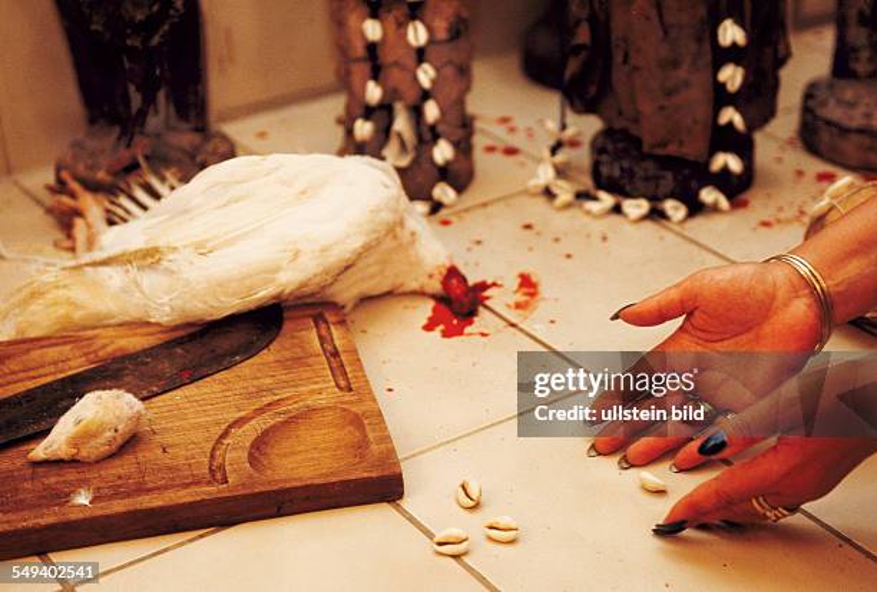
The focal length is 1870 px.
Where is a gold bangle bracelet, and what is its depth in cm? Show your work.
Position in the image: (817, 293)
Endpoints: (788, 252), (830, 336)
Apparent span = sqrt((830 - 788)**2 + (336 - 252)**2) = 94 px
Physical span ~ 6.0 cm
Distance = focal length * physical span / apparent span = 1870 * 6.0 / 94 = 119.4 cm
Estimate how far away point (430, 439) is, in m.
1.268
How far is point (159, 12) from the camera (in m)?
1.477
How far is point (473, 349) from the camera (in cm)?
136.8
